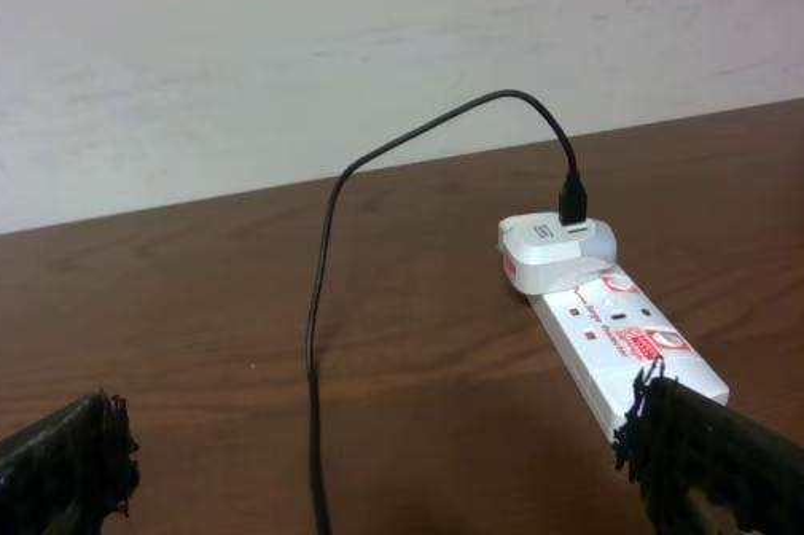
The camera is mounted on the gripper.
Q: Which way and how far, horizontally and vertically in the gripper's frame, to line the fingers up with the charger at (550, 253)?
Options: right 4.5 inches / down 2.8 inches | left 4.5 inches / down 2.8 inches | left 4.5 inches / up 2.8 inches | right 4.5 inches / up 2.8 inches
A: right 4.5 inches / down 2.8 inches
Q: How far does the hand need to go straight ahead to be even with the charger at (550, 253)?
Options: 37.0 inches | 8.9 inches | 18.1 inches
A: 8.9 inches
